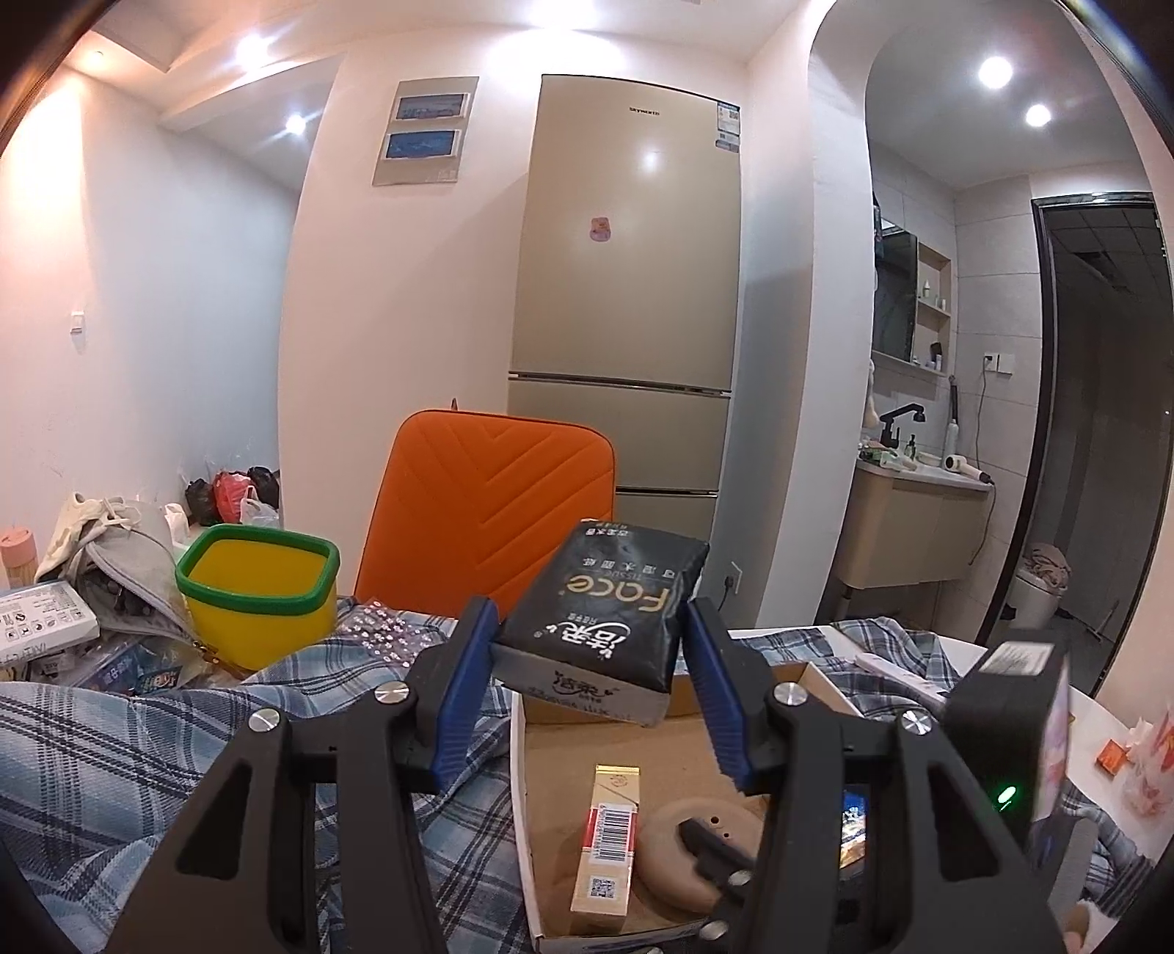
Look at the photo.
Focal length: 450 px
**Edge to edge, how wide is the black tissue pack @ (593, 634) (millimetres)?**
41 millimetres

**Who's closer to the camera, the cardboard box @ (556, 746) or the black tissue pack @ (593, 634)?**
the black tissue pack

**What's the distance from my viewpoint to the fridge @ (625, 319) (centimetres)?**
93.7 centimetres

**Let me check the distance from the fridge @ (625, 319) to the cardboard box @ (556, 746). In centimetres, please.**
87.0 centimetres

